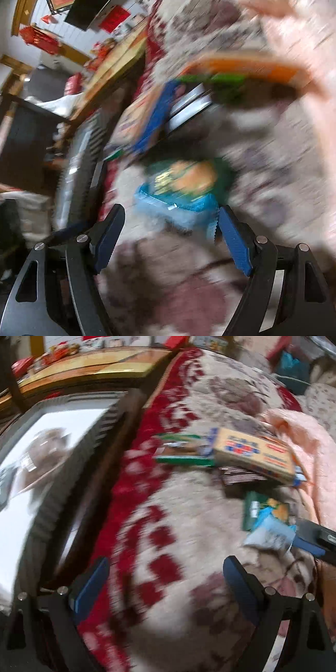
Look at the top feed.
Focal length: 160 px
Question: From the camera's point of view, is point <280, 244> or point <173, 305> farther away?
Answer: Point <173, 305> lies farther out.

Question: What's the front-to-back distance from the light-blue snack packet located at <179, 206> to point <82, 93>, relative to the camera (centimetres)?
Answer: by 107.9 cm

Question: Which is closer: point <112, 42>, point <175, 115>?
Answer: Point <175, 115> is closer to the camera.

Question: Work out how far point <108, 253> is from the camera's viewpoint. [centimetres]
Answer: Point <108, 253> sits about 7.8 cm away.

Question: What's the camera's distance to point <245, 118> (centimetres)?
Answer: Roughly 14.0 cm.

